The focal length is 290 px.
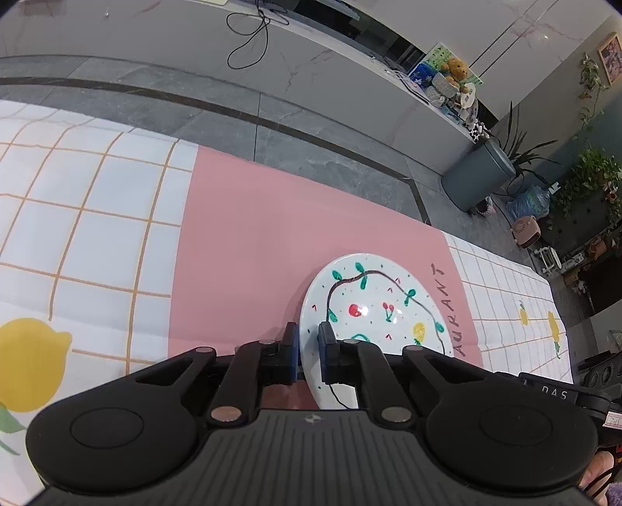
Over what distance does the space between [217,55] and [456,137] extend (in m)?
1.19

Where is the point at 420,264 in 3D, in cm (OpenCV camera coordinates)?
(10.9, 0.4, 27.9)

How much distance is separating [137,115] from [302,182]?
2.530 ft

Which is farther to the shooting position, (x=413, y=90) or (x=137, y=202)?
(x=413, y=90)

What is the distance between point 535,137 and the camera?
1454mm

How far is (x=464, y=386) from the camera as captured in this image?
64 mm

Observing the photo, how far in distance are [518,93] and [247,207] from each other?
1.93 metres

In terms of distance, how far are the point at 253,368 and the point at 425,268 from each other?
24.0 cm

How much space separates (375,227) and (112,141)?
0.793 ft

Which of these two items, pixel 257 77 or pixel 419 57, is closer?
pixel 257 77

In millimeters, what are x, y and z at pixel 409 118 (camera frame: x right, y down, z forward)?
(460, -664, 1193)

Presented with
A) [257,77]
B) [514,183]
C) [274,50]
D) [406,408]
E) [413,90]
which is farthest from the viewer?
[514,183]

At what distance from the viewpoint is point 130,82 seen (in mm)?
723

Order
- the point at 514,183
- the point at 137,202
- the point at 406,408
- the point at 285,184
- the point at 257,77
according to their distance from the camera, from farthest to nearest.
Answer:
1. the point at 514,183
2. the point at 257,77
3. the point at 285,184
4. the point at 137,202
5. the point at 406,408

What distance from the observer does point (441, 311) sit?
0.26m

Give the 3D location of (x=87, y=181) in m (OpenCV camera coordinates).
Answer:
(-0.151, -0.053, 0.147)

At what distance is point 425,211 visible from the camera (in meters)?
1.21

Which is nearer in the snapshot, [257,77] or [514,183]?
[257,77]

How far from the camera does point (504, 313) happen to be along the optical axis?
34.0 cm

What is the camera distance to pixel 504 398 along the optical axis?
5.6cm

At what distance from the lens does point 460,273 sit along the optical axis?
31.8 centimetres

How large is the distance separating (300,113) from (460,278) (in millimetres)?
1028

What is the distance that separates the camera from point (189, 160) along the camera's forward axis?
19.9 centimetres
